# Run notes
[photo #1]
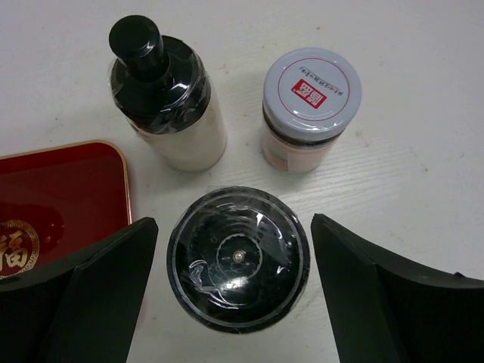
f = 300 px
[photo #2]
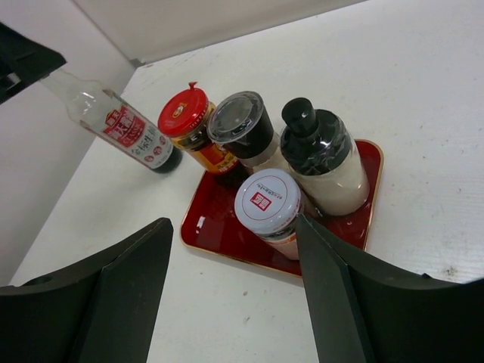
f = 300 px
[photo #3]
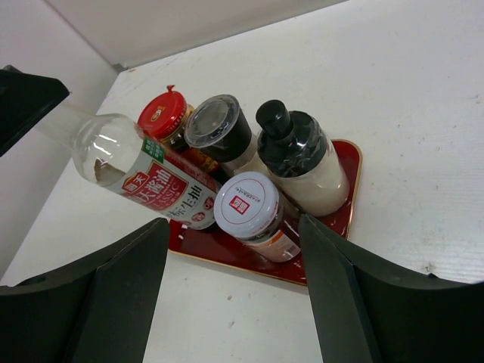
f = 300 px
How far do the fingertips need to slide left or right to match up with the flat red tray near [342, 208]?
Looks like 0.110 m to the right.
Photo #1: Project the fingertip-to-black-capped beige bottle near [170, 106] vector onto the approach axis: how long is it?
Close to 0.062 m.
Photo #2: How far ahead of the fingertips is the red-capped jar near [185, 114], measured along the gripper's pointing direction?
0.180 m from the fingertips.
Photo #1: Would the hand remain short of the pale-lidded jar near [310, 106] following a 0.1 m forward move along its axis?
No
